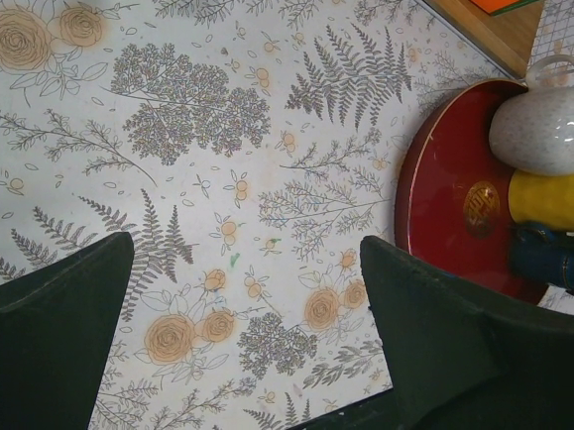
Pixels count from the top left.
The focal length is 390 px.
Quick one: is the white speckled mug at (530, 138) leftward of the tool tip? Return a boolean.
false
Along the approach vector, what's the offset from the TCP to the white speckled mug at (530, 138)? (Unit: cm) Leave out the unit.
22.8
